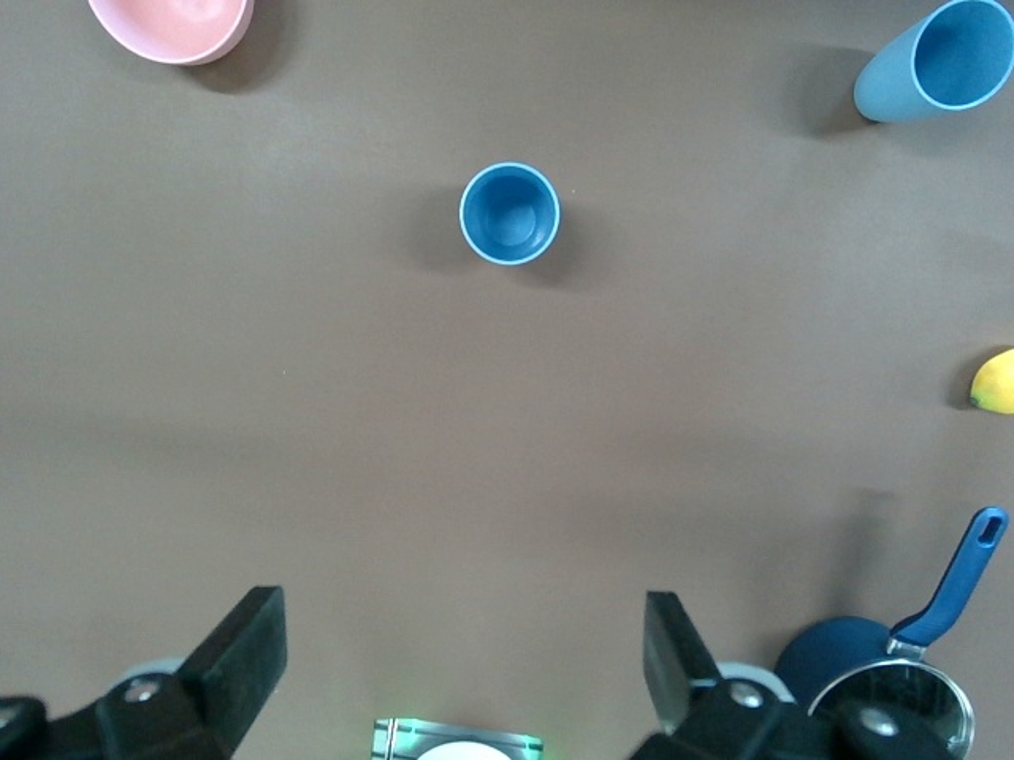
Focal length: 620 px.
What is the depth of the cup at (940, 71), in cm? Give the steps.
True span ≈ 7.9 cm
Edges: (911, 29), (966, 108)
Span in the image = √((966 − 911)² + (108 − 29)²) = 96 px
Distance from the camera = focal length × true span / span in the image = 620 × 7.9 / 96 = 51.0 cm
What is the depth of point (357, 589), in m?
0.67
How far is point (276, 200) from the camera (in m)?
0.58
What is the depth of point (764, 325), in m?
0.61
